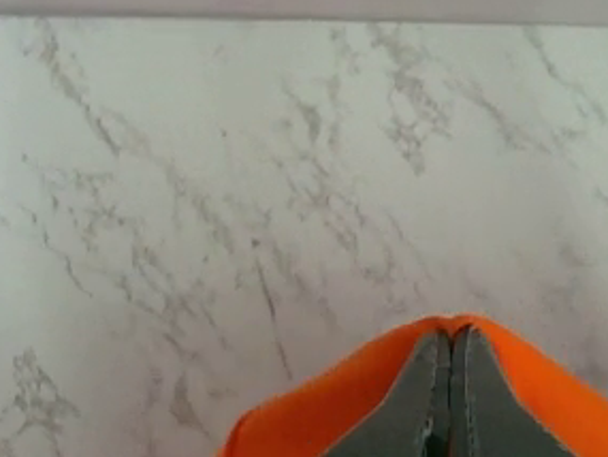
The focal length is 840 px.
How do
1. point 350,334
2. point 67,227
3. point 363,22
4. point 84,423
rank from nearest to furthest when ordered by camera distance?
point 84,423, point 67,227, point 350,334, point 363,22

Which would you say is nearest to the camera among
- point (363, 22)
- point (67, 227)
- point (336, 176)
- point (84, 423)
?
point (84, 423)

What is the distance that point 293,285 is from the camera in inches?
23.36

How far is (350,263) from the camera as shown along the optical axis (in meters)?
0.615

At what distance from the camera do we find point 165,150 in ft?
1.940

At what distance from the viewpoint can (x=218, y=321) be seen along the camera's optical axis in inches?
22.25

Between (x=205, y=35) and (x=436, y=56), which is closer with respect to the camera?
(x=205, y=35)

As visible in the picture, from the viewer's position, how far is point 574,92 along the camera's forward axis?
765 mm

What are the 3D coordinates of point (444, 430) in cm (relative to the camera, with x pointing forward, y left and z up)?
(9.6, -1.6, -2.3)

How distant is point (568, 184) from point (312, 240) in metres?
0.259

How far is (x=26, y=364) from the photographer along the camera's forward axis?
1.691 feet

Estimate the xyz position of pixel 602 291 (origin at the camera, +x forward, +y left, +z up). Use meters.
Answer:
(0.697, -0.259, -0.055)

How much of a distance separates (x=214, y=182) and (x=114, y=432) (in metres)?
0.178

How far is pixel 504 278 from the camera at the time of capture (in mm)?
662

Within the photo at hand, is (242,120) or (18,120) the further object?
(242,120)

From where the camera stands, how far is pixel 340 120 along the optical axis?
0.654 metres

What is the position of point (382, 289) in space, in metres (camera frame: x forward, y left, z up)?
(0.618, -0.059, -0.045)

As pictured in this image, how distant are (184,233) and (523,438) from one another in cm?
49.8

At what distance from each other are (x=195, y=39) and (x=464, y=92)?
229 mm

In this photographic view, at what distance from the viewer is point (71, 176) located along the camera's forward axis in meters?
0.563

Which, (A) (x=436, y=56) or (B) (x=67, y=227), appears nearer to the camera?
(B) (x=67, y=227)

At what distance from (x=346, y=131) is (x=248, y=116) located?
77mm

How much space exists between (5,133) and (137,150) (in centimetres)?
7.8
